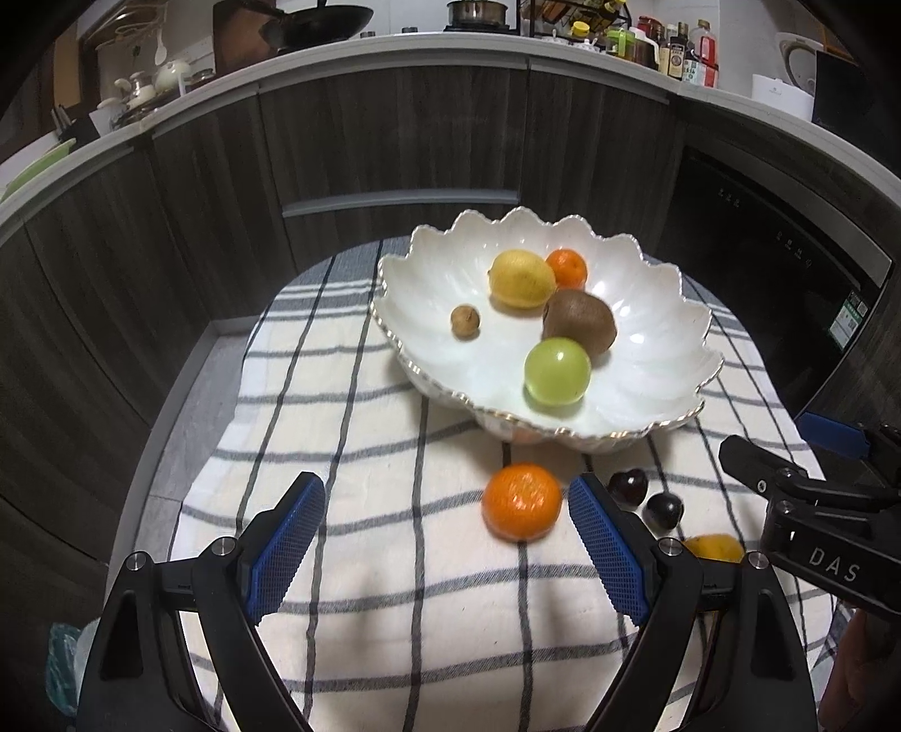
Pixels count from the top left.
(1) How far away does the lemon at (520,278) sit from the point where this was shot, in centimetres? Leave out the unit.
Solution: 29.1
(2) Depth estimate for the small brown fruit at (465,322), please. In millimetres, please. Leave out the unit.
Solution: 289
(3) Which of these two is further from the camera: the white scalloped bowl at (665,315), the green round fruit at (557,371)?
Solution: white scalloped bowl
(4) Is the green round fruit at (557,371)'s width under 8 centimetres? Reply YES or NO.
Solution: YES
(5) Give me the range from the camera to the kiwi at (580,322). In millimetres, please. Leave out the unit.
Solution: 252
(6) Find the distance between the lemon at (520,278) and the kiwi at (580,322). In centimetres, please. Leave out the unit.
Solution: 7.1
